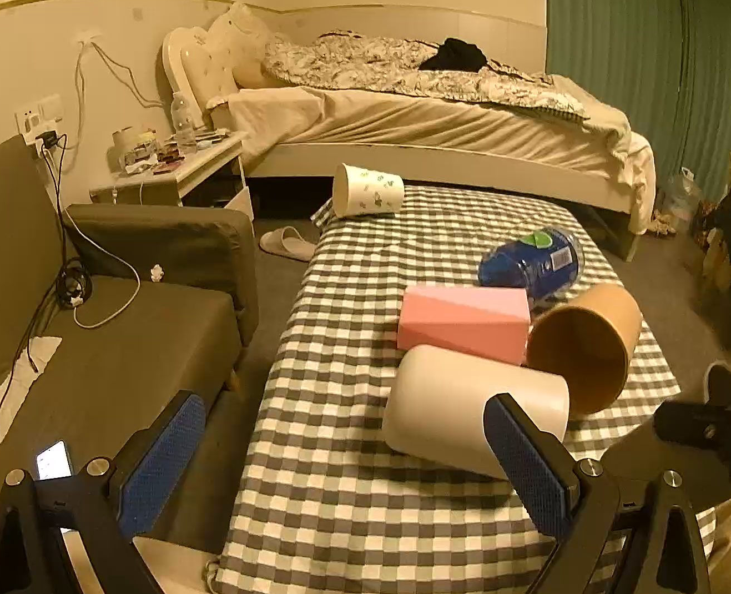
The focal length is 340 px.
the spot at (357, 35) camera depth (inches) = 62.7
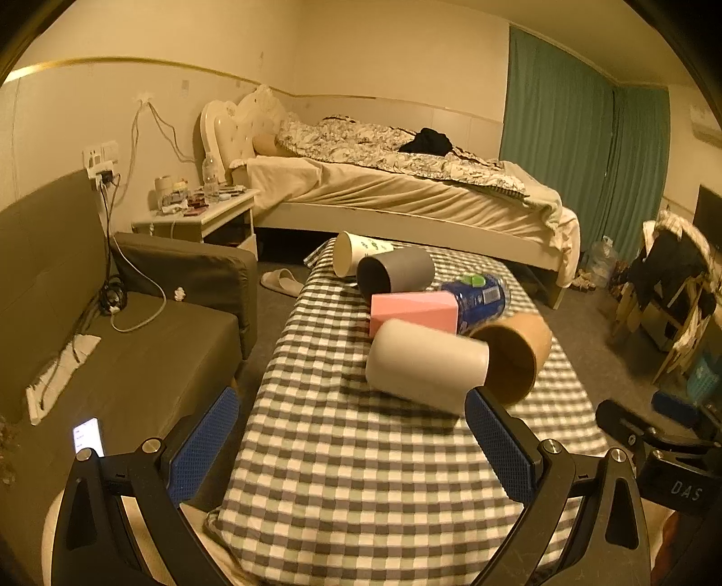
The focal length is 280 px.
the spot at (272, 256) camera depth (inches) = 62.1
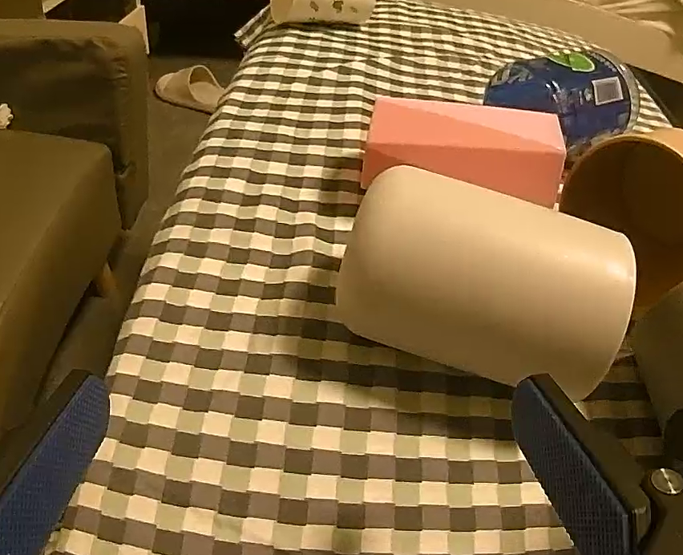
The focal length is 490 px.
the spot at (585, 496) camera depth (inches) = 3.0
